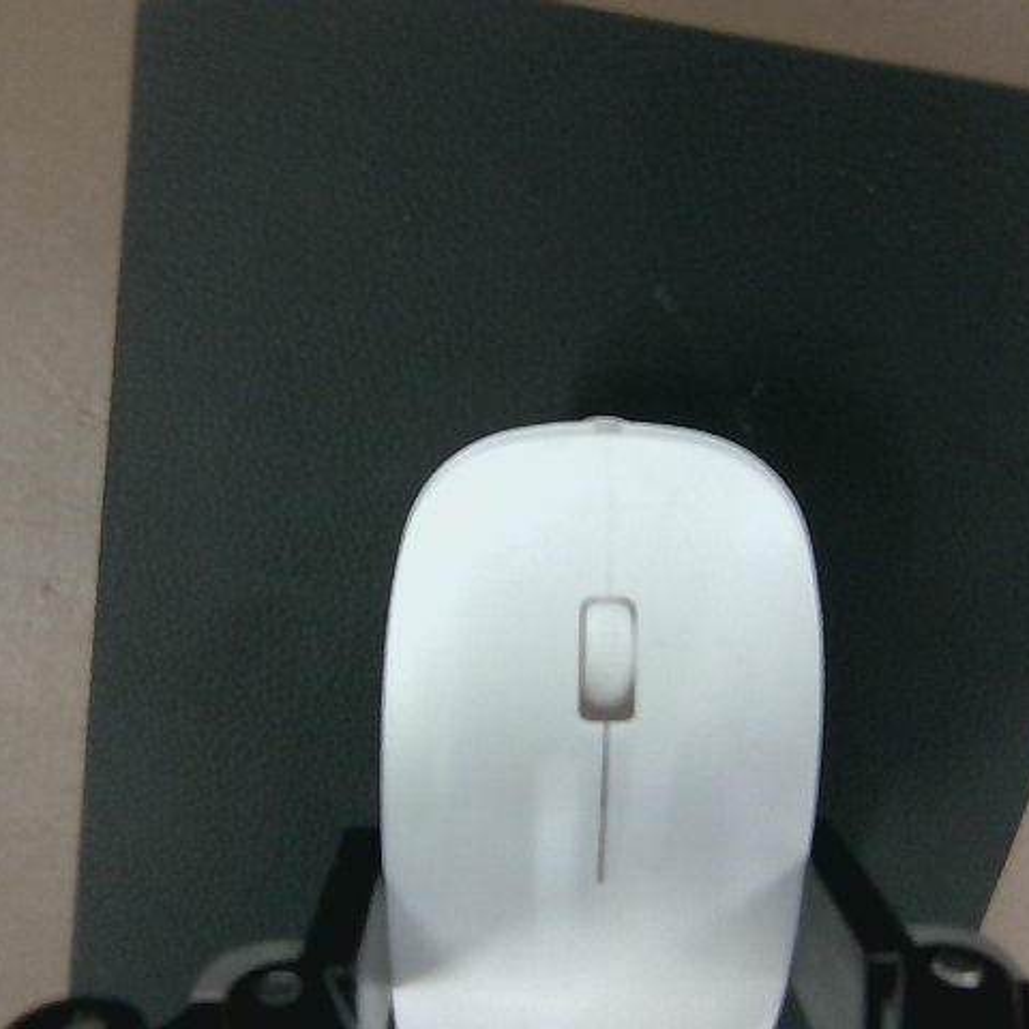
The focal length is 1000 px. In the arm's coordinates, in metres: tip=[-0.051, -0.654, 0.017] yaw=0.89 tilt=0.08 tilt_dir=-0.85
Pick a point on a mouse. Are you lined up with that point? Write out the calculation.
Mouse: at (603, 665)
Going straight down, the gripper lands at: (583, 873)
Gap right in the image ~ 0.002 m
Gap up in the image ~ 0.040 m
Image right, in the arm's axes = (cos(yaw), sin(yaw)) = (cos(0.89), sin(0.89)) = (0.629, 0.777)
Image up, in the arm's axes = (-sin(yaw), cos(yaw)) = (-0.777, 0.629)
Move = gap right * image right + gap up * image up = 0.002 * (0.629, 0.777) + 0.040 * (-0.777, 0.629) = (-0.030, 0.027) m
New position = tip + move = (-0.051, -0.654) + (-0.030, 0.027) = (-0.081, -0.627) m
Length of the move = sqrt((-0.030)**2 + 0.027**2) = 0.040 m
Lined up (within 0.02 m)? 0.040 >= 0.02, so no
